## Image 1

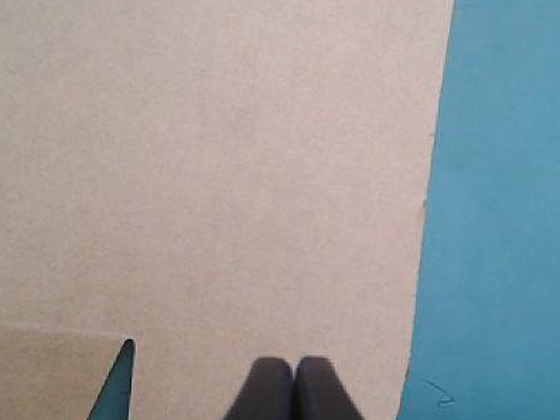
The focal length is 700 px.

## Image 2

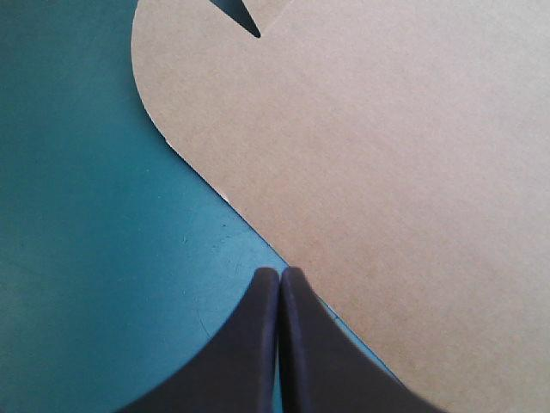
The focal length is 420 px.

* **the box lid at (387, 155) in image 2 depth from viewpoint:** 29.1 cm.
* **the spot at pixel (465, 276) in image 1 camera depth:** 26.4 cm.
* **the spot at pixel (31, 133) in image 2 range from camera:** 31.2 cm.
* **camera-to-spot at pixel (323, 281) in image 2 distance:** 27.0 cm.
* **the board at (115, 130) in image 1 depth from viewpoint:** 24.6 cm.
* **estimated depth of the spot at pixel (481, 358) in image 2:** 25.1 cm.
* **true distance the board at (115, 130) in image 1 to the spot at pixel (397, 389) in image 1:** 13.9 cm.
